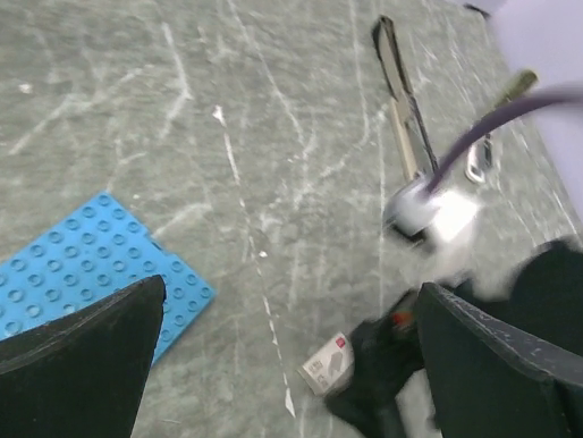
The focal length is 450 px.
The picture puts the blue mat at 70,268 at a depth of 337 mm.
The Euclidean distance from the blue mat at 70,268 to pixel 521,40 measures 879 mm.
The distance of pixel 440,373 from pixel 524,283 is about 92 mm.
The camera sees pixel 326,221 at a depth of 486 mm.
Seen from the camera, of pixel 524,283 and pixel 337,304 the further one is pixel 337,304.
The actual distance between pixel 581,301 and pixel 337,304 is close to 293 mm.
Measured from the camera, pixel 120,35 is 471 mm away.
